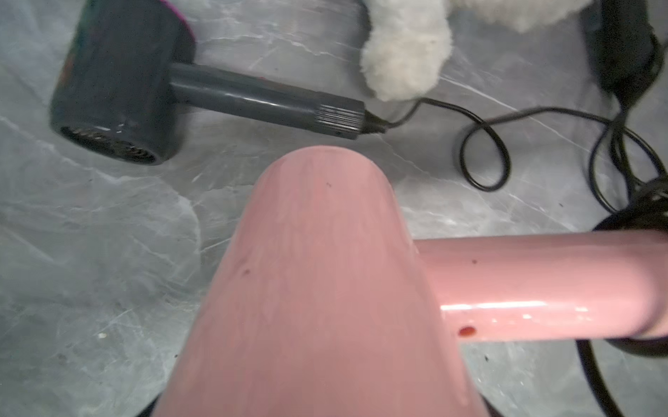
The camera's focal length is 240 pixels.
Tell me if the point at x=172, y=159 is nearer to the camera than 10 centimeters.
No
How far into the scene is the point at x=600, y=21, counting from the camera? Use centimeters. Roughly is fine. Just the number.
31
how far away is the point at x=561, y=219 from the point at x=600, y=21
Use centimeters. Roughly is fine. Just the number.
25
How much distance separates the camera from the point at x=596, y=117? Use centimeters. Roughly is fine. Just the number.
29
